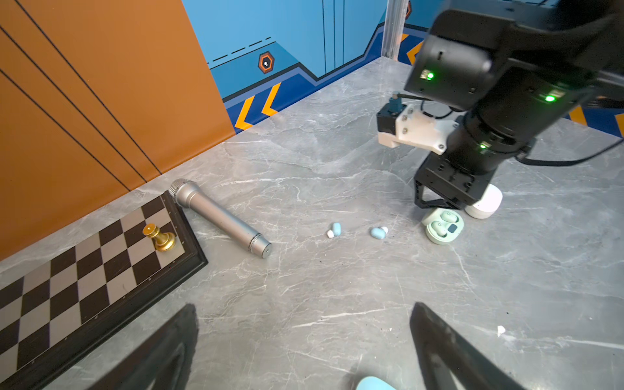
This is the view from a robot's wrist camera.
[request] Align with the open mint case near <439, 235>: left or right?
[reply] Measured against the claw, the open mint case near <439, 235> lies right.
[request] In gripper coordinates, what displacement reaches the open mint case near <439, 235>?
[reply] The TCP reaches the open mint case near <439, 235> after a tool-frame translation of 20.1 centimetres right, 11.0 centimetres down and 19.5 centimetres forward.
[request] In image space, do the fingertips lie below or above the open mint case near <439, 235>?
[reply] The fingertips appear below the open mint case near <439, 235> in the image.
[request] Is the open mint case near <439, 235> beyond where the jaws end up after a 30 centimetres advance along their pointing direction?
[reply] No.
